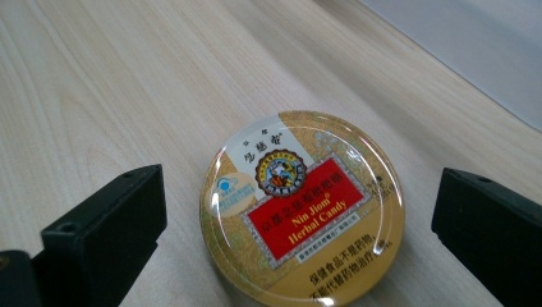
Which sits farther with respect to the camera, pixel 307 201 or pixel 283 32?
pixel 283 32

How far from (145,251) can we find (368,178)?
0.073 metres

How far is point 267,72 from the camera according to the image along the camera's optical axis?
0.478ft

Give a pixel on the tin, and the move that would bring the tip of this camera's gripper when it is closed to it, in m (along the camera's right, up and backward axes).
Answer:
(303,209), offset (0.002, -0.012, 0.019)

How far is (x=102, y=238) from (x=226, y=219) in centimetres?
4.2

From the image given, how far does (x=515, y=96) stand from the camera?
0.429ft

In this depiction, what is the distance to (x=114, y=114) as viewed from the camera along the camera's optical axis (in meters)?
0.142

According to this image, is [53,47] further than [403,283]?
Yes

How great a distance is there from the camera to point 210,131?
0.134 meters

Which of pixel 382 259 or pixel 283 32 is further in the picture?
pixel 283 32

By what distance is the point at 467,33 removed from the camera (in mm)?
147

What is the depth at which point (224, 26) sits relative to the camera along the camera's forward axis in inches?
6.31

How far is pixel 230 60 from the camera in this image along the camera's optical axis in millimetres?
150

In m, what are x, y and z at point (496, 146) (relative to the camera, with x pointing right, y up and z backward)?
(0.100, 0.003, -0.122)

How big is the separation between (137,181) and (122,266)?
2.1 cm

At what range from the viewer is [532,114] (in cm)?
12.7

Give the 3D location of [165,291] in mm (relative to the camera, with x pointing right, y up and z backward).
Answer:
(-41, -54, -108)

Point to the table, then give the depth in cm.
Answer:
(96, 83), 15.0 cm

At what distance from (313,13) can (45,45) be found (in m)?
0.160
